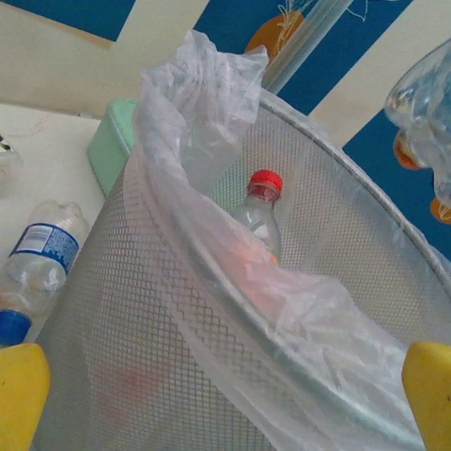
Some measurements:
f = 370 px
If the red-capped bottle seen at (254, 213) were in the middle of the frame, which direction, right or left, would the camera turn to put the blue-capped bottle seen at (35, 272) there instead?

left

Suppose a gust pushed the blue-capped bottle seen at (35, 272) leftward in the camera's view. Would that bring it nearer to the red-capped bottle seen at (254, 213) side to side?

no

